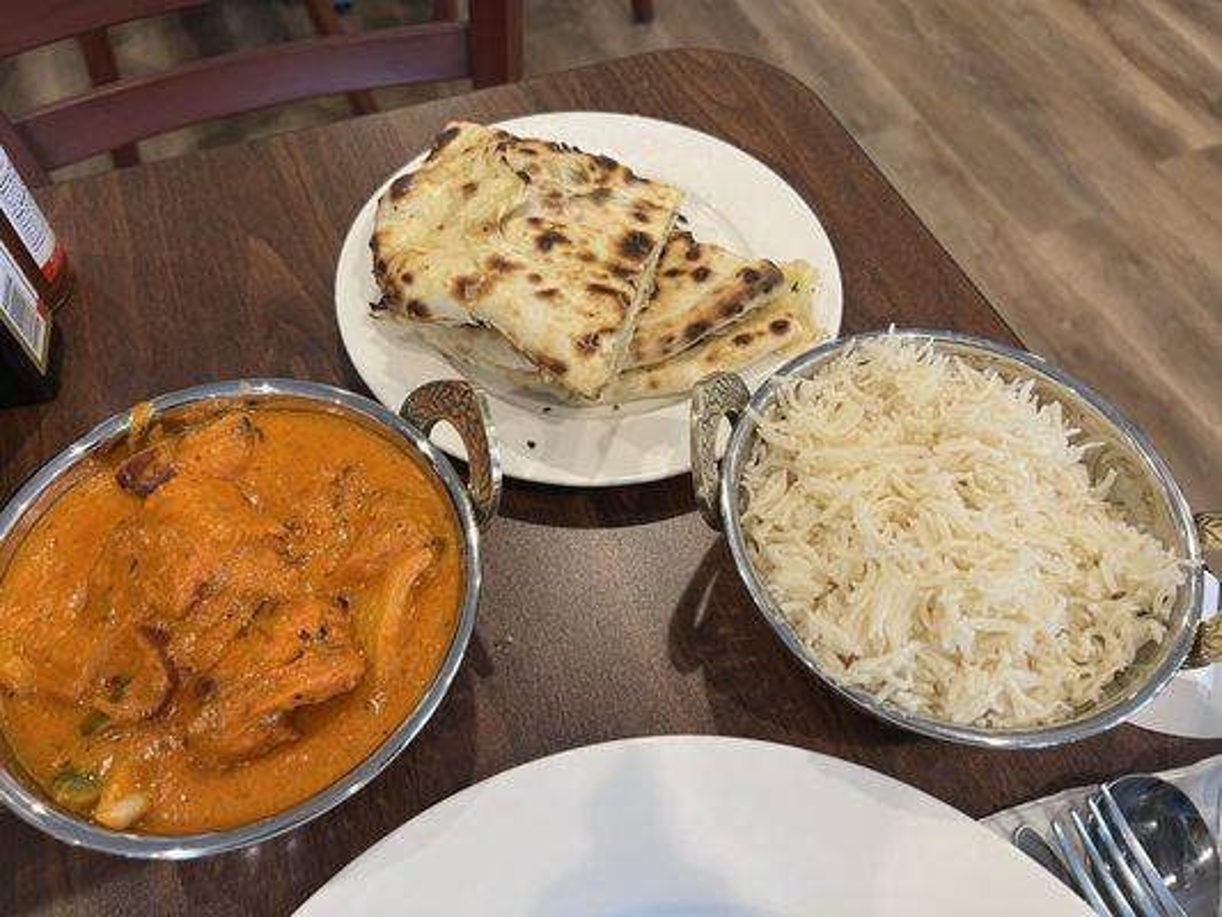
Q: depth of the white dinner plate @ (606,429)
Tell me briefly.
A: Roughly 50.1 centimeters from the viewpoint.
Q: closest to cam between the basmati rice bowl @ (964,539) and the naan bread @ (661,377)? Answer in a sentence.
A: It's the basmati rice bowl.
Q: The stainless steel karahi bowl @ (1113,455) to the basmati rice bowl @ (964,539), how far? Tell me briefly.
A: ~6.4 centimeters
